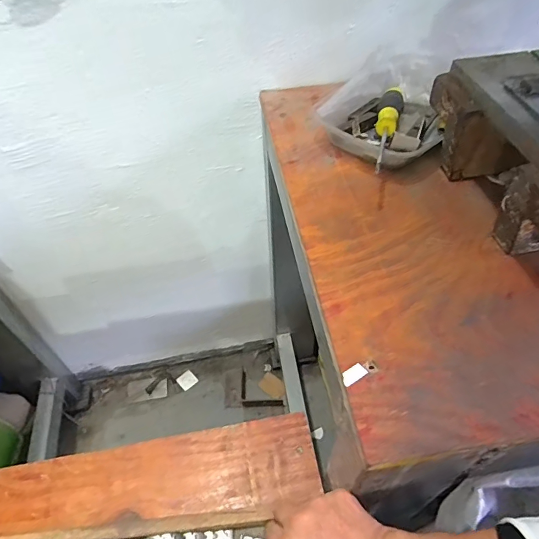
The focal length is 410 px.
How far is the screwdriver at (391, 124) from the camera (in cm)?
46.4
